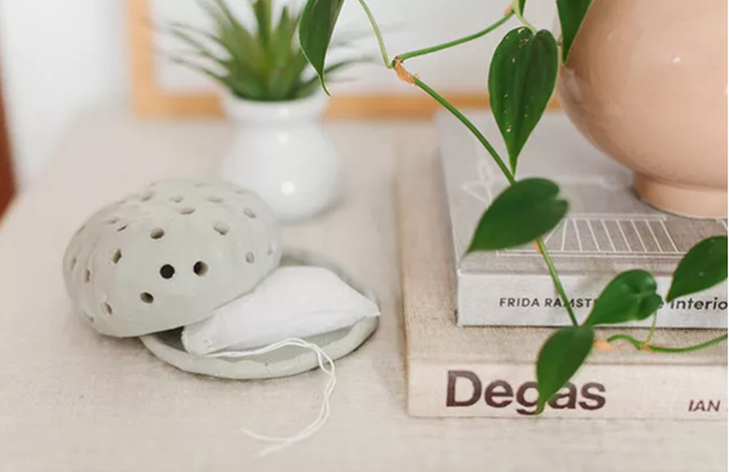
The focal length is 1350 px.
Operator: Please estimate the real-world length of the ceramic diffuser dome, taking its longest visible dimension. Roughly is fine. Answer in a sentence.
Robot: A ruler laid along the ceramic diffuser dome would read about 11cm.
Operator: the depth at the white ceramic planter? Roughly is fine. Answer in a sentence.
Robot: The distance between the camera and the white ceramic planter comes out to 82cm.
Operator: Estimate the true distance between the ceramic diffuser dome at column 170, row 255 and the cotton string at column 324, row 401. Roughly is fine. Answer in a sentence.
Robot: A straight line from the ceramic diffuser dome at column 170, row 255 to the cotton string at column 324, row 401 would be 10cm long.
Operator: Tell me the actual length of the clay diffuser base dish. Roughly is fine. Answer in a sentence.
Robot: The overall length of the clay diffuser base dish works out to 11cm.
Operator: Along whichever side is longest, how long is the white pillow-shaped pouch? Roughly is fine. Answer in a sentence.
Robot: The physical length of the white pillow-shaped pouch comes to roughly 9cm.
